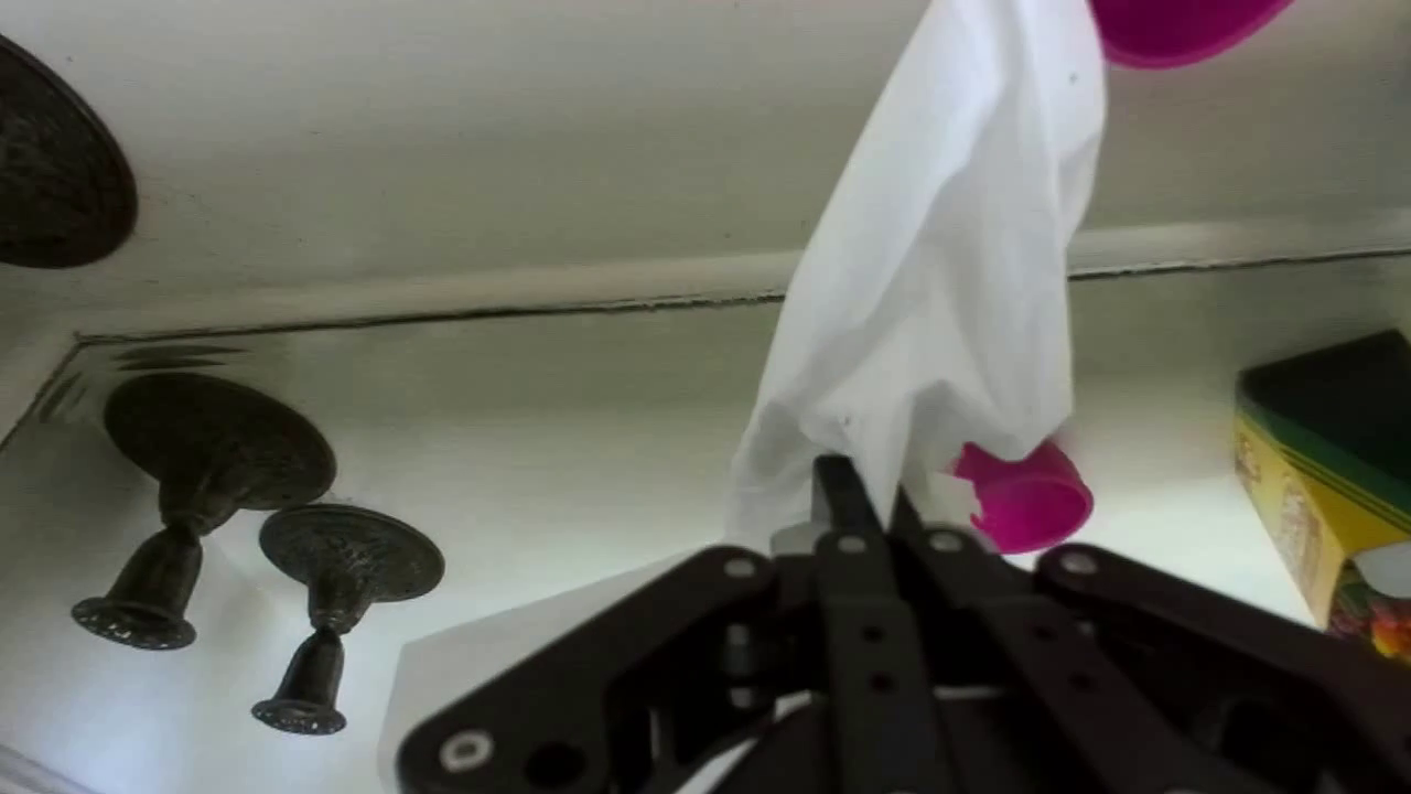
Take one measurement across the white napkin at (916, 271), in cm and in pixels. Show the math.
Actual size ≈ 4.8 cm
Opposite edges: (812, 238), (1066, 319)
Size in pixels = √((1066 - 812)² + (319 - 238)²) = 267 px
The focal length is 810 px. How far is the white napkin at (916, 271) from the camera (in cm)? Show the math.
Distance = focal length × actual size / size in pixels = 810 × 4.8 / 267 = 14.6 cm
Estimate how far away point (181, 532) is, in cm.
33.8
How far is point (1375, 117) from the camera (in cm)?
24.9
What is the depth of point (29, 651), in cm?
31.0
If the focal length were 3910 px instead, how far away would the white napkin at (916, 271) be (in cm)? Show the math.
Distance = focal length × actual size / size in pixels = 3910 × 4.8 / 267 = 70.3 cm
